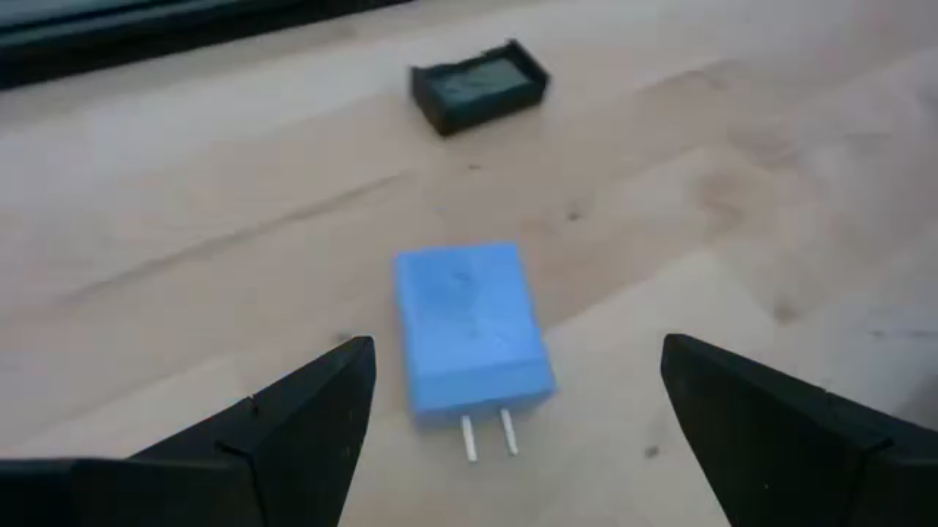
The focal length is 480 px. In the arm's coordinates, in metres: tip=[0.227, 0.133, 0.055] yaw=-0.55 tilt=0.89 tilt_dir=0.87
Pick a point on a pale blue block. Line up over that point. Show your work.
Pale blue block: at (472, 330)
Where the gripper would land: (477, 405)
Gap right in the picture ≈ -0.002 m
Gap up in the picture ≈ 0.025 m
Picture right, in the arm's axes = (cos(yaw), sin(yaw)) = (cos(-0.55), sin(-0.55)) = (0.853, -0.523)
Picture up, in the arm's axes = (-sin(yaw), cos(yaw)) = (0.523, 0.853)
Move = gap right × picture right + gap up × picture up = -0.002 × (0.853, -0.523) + 0.025 × (0.523, 0.853) = (0.011, 0.022) m
Target = tip + move = (0.227, 0.133) + (0.011, 0.022) = (0.238, 0.155) m
Distance to move = √(0.011² + 0.022²) = 0.025 m
Lined up before moving (within 0.02 m)? 0.025 ≥ 0.02, so no
